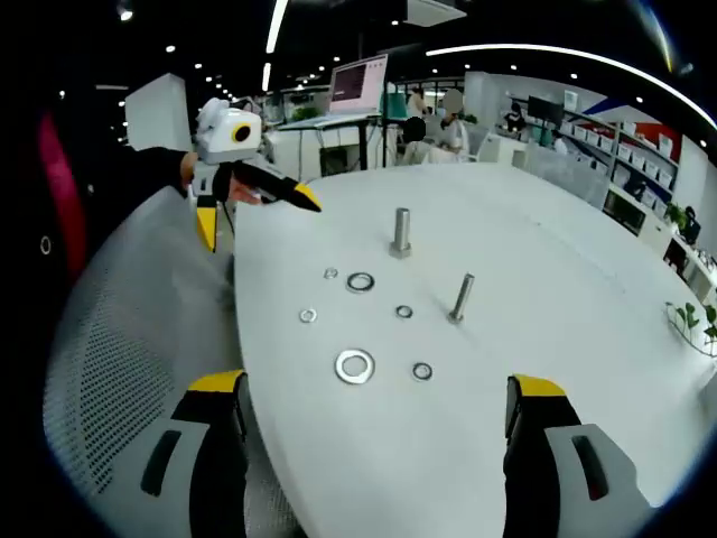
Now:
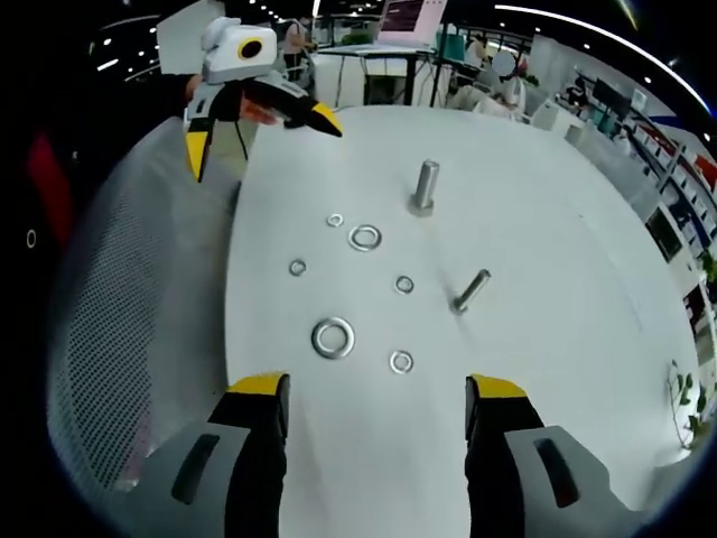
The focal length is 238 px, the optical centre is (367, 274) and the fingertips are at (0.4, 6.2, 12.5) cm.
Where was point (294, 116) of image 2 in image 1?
[278, 195]
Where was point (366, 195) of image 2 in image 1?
[352, 249]
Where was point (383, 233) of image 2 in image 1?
[374, 276]
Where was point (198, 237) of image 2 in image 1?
[203, 303]
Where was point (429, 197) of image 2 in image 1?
[406, 241]
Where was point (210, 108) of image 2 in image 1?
[211, 186]
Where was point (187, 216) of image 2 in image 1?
[190, 286]
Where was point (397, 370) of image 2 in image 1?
[419, 379]
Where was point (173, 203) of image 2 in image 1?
[174, 273]
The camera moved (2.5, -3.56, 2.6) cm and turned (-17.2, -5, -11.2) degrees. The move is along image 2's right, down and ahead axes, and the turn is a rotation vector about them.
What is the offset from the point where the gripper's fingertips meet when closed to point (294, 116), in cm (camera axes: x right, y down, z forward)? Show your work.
Same point in image 1: (278, 195)
Lens distortion: too large to triangulate
Depth by eye ≈ 21.0 cm
Right of the camera ≈ -8.0 cm
Down from the camera ≈ -17.3 cm
From the fingertips = (right, down, depth) - fingertips = (-8.0, -17.3, 21.0) - (0.4, 6.2, 12.5) = (-8.4, -23.5, 8.5) cm
Would the fingertips close on that exact spot? no
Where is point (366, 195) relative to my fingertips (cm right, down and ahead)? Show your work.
Same point in image 1: (352, 249)
Lens distortion: too large to triangulate
Depth by eye ≈ 29.1 cm
Right of the camera ≈ 0.0 cm
Down from the camera ≈ -10.0 cm
From the fingertips = (right, down, depth) - fingertips = (0.0, -10.0, 29.1) - (0.4, 6.2, 12.5) = (-0.4, -16.2, 16.6) cm
Would the fingertips close on that exact spot? no
